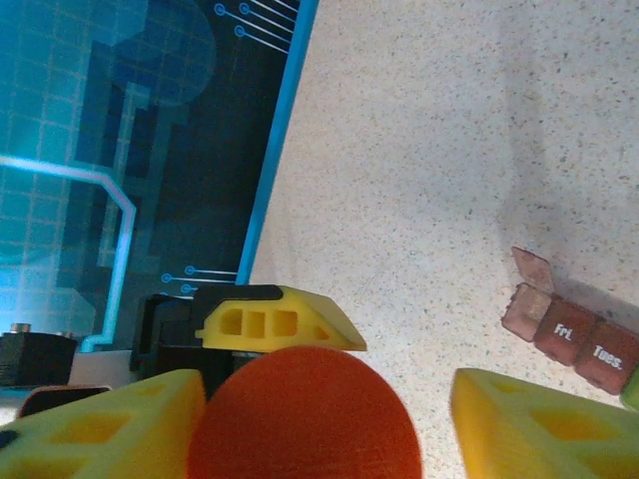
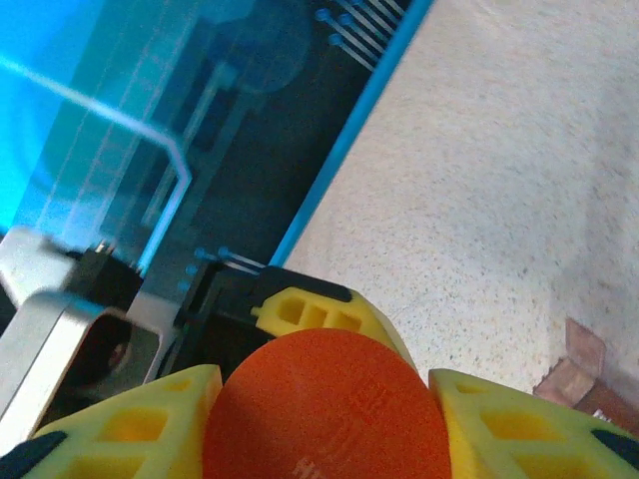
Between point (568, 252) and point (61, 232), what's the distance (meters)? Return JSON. {"answer_m": 0.684}
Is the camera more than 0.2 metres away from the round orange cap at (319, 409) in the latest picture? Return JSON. {"answer": false}
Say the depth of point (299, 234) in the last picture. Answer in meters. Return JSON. {"answer_m": 0.726}
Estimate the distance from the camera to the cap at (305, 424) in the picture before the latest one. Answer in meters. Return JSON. {"answer_m": 0.078}
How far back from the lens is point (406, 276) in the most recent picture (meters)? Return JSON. {"answer_m": 0.458}
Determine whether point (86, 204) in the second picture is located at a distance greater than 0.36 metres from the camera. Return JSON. {"answer": true}
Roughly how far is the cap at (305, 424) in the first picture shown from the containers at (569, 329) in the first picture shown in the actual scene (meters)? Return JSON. {"answer_m": 0.250}
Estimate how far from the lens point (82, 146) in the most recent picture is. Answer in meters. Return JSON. {"answer_m": 0.585}
